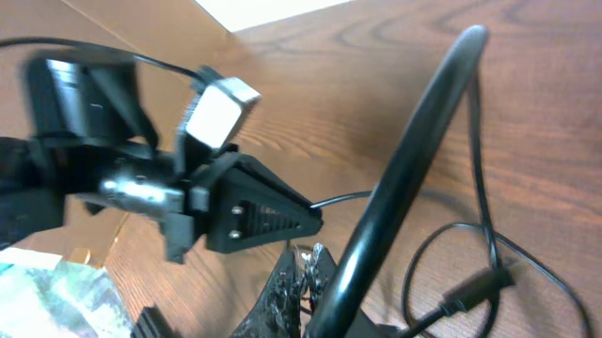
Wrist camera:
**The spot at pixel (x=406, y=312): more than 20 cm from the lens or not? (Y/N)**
Y

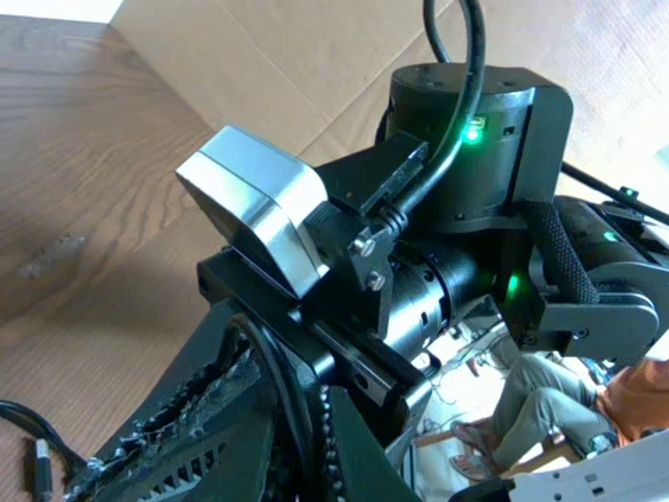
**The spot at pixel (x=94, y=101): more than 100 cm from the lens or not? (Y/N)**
N

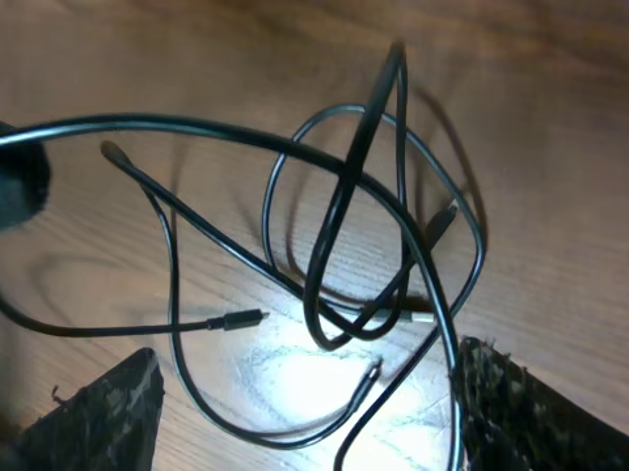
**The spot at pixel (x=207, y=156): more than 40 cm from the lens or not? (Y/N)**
N

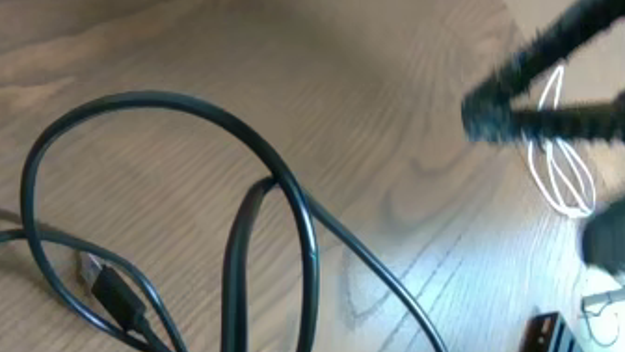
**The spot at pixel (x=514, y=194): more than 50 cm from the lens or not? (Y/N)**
Y

